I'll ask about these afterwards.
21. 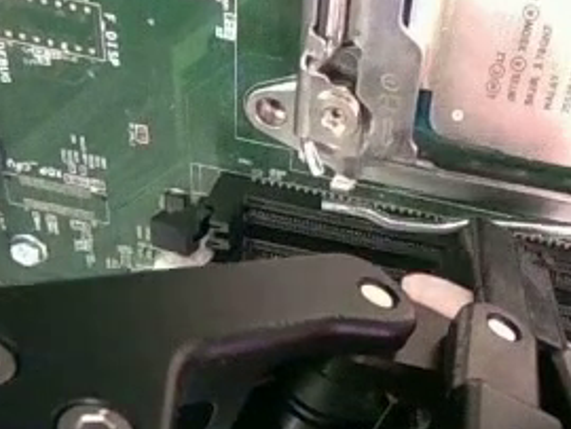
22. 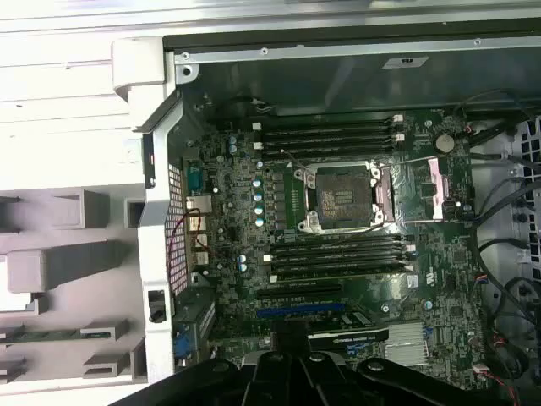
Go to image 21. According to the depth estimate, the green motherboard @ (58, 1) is 0.157 metres from the camera.
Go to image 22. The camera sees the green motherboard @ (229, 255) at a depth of 0.353 metres.
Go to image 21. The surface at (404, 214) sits 0.161 metres from the camera.
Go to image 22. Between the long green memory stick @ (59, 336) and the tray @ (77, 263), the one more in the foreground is the tray.
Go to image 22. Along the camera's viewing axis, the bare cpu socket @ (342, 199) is 0.357 metres out.
